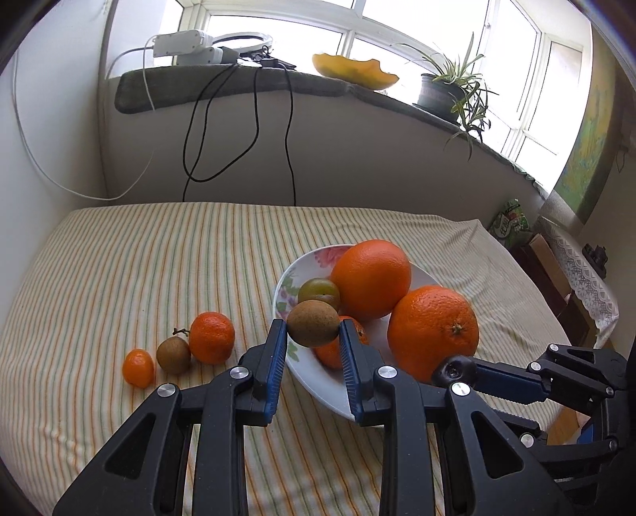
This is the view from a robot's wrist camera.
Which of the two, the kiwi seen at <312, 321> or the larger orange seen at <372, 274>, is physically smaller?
the kiwi

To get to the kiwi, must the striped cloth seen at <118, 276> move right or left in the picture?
right

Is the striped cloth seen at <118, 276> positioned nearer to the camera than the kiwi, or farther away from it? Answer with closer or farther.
farther

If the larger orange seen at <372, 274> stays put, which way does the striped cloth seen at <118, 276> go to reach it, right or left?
right

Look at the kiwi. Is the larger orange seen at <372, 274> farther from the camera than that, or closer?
farther

